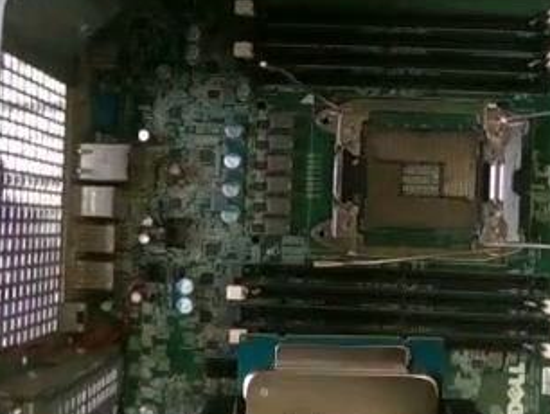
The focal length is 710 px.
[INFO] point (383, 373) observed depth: 14 centimeters
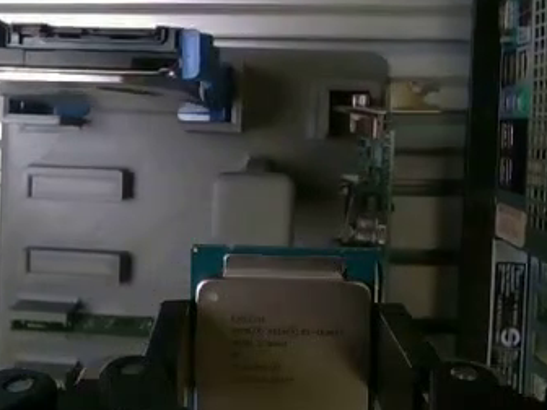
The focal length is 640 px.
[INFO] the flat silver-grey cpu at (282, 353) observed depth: 14 centimeters
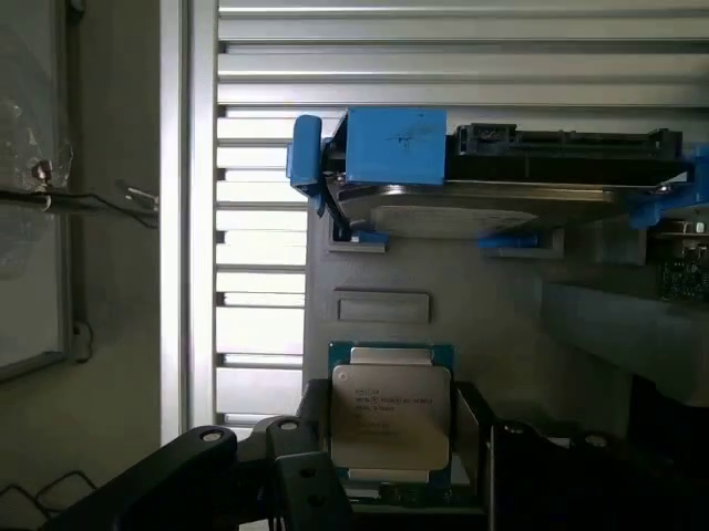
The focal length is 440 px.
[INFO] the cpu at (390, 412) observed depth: 14 centimeters
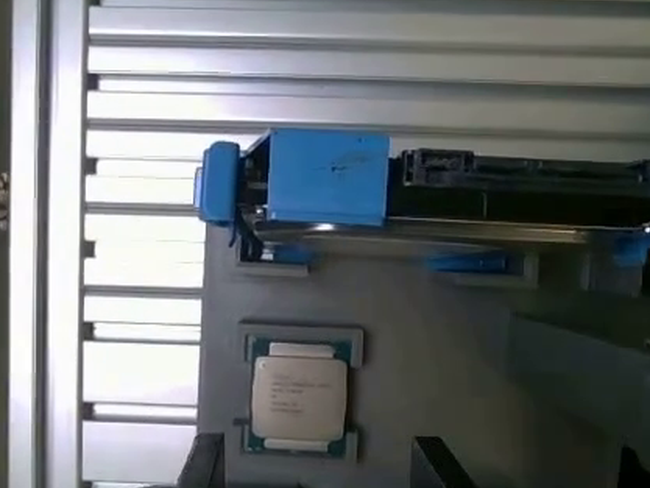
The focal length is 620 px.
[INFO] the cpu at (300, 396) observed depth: 27 centimeters
